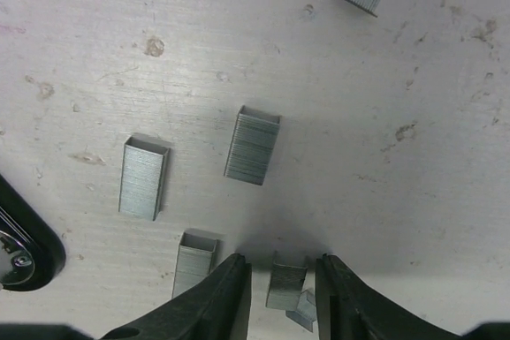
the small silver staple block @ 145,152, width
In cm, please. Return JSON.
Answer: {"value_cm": 1.3}
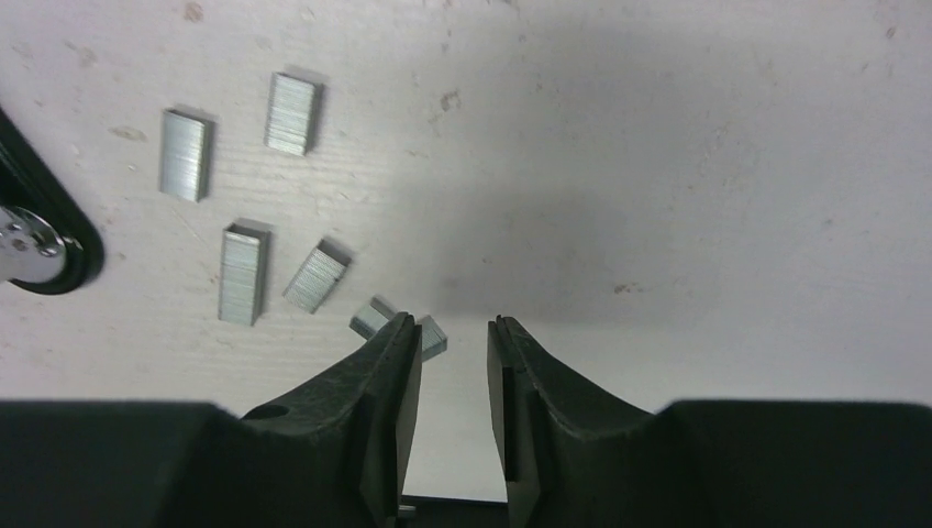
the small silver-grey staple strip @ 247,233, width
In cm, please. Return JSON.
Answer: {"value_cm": 1.5}
